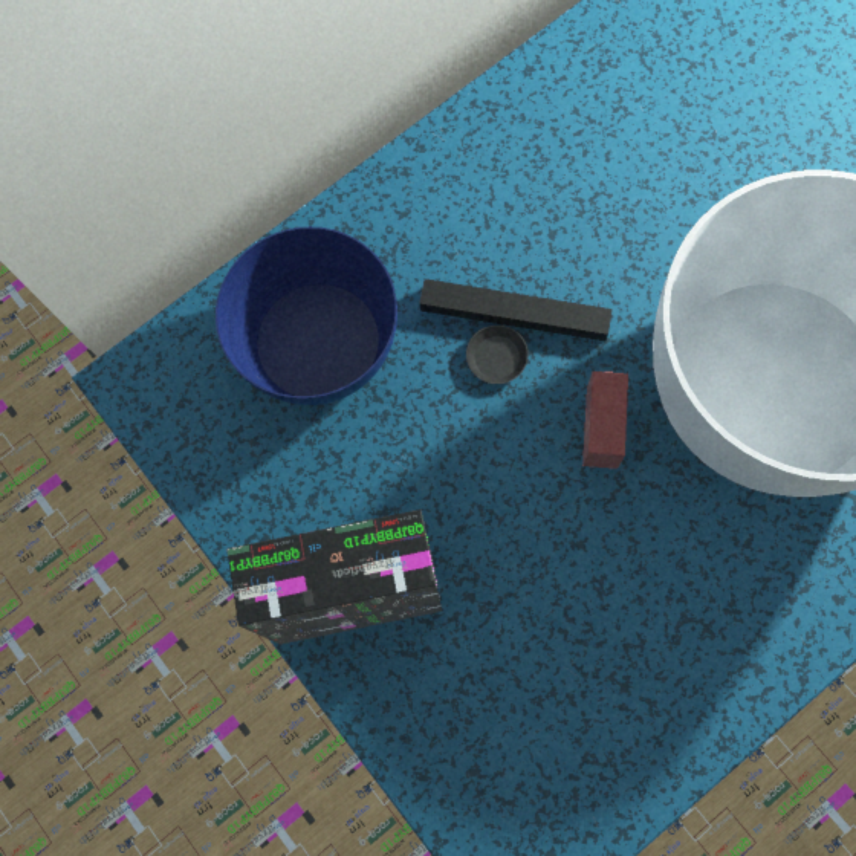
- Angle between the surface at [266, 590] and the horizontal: 0°
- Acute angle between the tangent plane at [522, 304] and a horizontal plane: 0°
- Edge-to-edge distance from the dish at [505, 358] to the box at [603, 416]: 54 mm
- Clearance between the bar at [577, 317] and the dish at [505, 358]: 5 mm
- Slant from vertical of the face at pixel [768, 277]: 23°
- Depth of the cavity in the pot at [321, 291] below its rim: 73 mm
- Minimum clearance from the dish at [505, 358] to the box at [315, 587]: 146 mm
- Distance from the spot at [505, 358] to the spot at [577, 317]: 69 mm
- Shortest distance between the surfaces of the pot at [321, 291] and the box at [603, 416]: 161 mm
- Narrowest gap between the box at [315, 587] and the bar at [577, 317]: 201 mm
